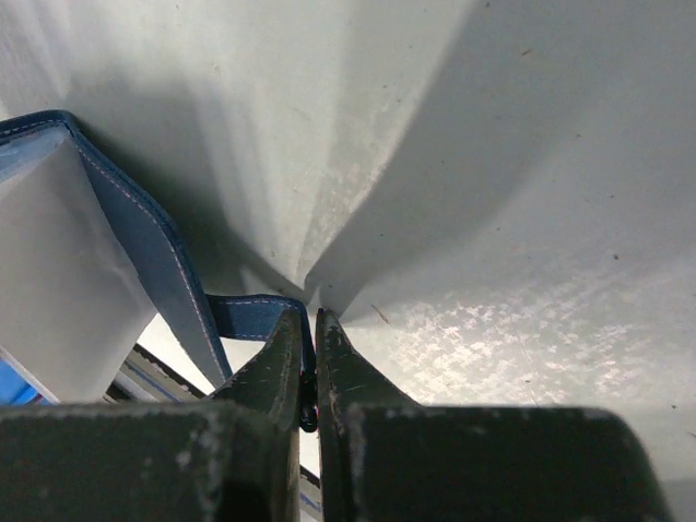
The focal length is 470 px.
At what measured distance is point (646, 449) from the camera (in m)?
0.112

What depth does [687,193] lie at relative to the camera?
0.068 meters

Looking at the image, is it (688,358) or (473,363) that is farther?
(473,363)

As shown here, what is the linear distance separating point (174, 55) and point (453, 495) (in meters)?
0.102

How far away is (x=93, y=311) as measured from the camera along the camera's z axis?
0.166 m

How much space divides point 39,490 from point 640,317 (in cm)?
9.2

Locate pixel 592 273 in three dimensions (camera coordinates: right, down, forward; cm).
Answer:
(4.3, 0.2, 8.5)

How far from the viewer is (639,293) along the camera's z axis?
0.083 m

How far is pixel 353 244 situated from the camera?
4.53 inches

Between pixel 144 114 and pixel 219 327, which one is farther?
pixel 219 327

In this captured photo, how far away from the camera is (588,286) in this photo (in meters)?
0.088

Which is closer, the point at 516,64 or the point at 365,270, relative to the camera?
the point at 516,64

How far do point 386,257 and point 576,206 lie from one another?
0.147ft

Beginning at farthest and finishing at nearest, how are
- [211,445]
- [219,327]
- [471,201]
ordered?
[219,327] → [471,201] → [211,445]

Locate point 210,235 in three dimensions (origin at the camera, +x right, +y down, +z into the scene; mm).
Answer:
(-46, -8, 152)

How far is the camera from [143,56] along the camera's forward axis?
10.5 centimetres

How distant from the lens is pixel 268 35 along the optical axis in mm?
84

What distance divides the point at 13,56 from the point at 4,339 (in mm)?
88

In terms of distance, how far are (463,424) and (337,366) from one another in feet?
0.206

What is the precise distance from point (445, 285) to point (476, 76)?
50mm

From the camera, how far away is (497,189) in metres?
0.083

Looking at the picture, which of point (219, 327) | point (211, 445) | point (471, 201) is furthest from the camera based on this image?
point (219, 327)

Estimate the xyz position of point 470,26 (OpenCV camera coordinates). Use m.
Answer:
(0.017, -0.032, 0.066)
